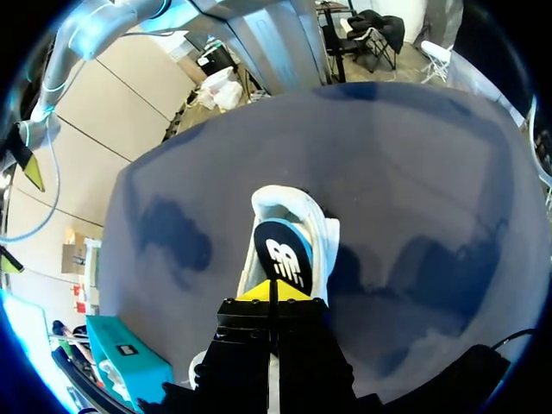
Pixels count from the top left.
Operator: How far back from the lens is the surface at 345,259? A rough figure will do. Answer in a sentence.
Robot: Along the camera's viewing axis, the surface at 345,259 is 0.22 m out.
Operator: What's the camera's distance to the surface at 349,124? A rough figure will do. Answer in a sentence.
Robot: The depth of the surface at 349,124 is 0.28 m.
Operator: Estimate the distance that separates the dark insole at 285,259 and the surface at 145,160. A rough figure will do. Answer in a sentence.
Robot: The segment joining the dark insole at 285,259 and the surface at 145,160 has a length of 0.67 m.
Operator: what is distance between the surface at 345,259 and the surface at 201,186
A rough figure will do. Answer in a sentence.
Robot: The direct distance between the surface at 345,259 and the surface at 201,186 works out to 0.31 m.
Operator: Less than 0.2 m between the lens and the dark insole at 285,259? Return a boolean.
Robot: true
Operator: Which lies at a shorter distance from the camera: the surface at 178,238 or the surface at 408,286? Answer in a sentence.
Robot: Between the surface at 178,238 and the surface at 408,286, the one that comes first in depth is the surface at 408,286.
Operator: Report the depth value at the surface at 373,212. A rough figure will do. Answer in a sentence.
Robot: The z-distance from the camera to the surface at 373,212 is 0.22 m.
